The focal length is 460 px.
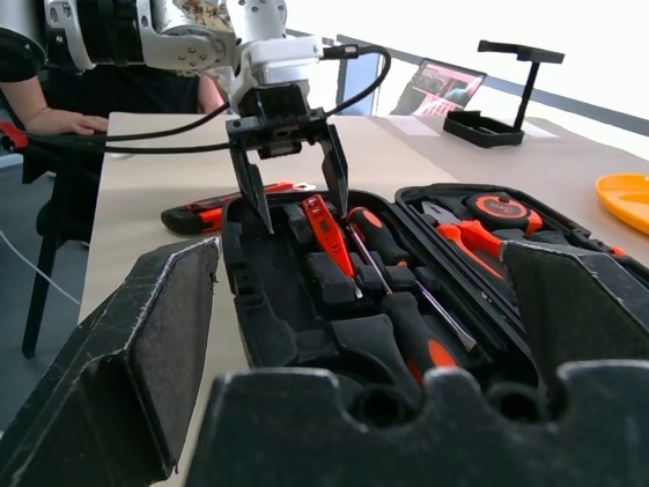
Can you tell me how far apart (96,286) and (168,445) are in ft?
0.909

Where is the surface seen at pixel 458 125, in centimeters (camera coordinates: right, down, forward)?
(21.0, -18.5, 70.7)

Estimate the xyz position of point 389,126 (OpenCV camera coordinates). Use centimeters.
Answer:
(10.7, -19.1, 74.3)

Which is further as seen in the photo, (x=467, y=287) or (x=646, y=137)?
(x=646, y=137)

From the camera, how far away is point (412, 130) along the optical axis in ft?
2.409

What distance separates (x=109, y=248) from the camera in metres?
0.352

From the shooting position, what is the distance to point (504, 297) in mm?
277

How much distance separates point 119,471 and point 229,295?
0.258 metres

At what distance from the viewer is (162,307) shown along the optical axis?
0.224 feet

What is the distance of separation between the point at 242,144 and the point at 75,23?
14.0 centimetres

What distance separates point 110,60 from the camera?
34.3 cm

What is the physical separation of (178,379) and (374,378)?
171 millimetres

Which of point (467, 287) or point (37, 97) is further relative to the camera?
point (37, 97)

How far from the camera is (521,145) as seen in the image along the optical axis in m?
0.718

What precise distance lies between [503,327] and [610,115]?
0.809m

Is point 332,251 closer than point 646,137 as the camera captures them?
Yes

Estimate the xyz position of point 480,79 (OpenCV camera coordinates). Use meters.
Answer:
(0.335, -0.352, 0.966)

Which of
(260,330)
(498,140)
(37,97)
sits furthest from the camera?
(37,97)

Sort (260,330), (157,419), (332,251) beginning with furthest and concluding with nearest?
(332,251) → (260,330) → (157,419)

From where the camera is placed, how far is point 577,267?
0.240ft

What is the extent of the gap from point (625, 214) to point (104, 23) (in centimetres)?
50.3

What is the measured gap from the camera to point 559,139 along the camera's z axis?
762mm

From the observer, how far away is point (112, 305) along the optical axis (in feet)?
0.216
